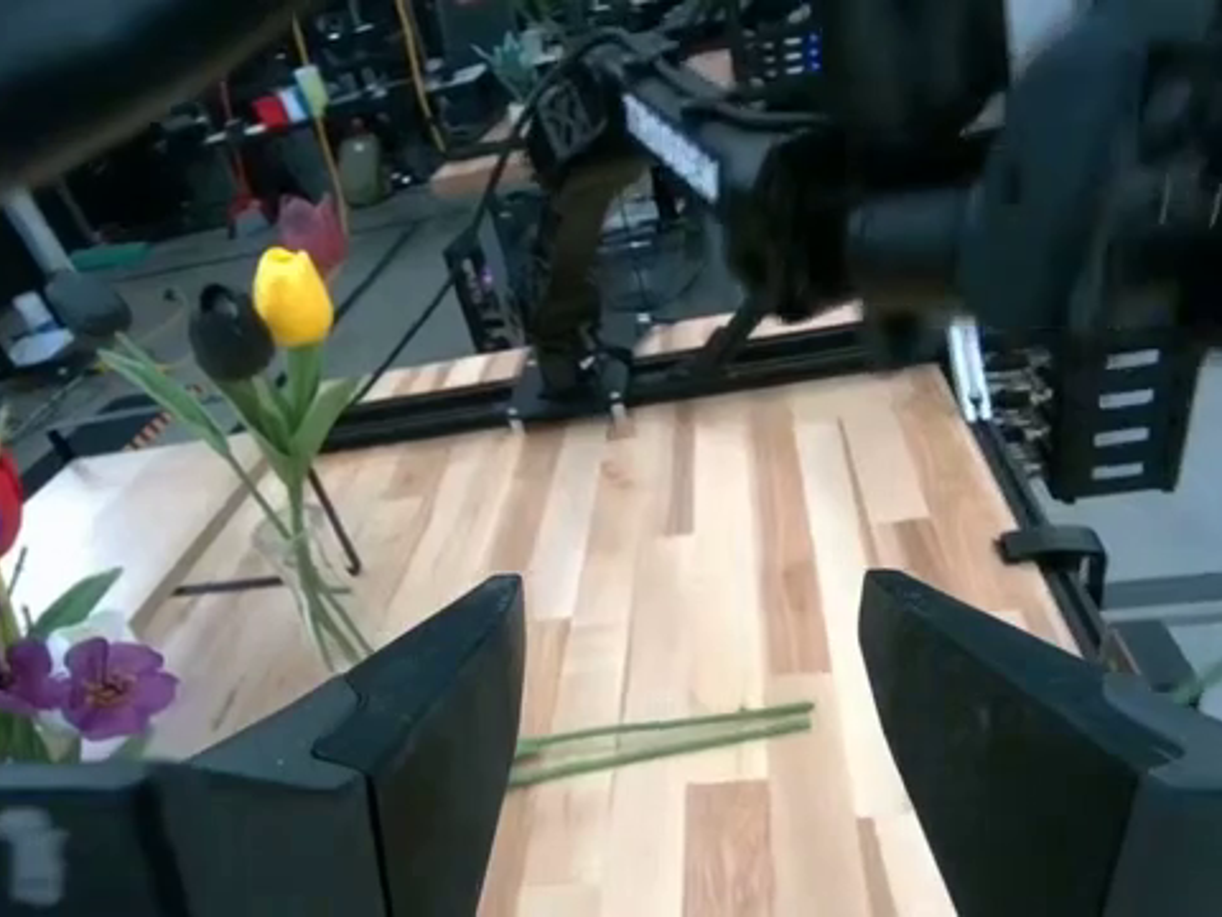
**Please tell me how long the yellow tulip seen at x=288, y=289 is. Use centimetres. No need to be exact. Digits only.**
5

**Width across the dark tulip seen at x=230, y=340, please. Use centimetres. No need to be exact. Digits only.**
3

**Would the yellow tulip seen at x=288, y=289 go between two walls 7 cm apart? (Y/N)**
Y

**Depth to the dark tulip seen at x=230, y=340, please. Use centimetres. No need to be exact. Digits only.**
36

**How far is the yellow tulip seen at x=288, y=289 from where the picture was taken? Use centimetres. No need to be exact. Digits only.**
38

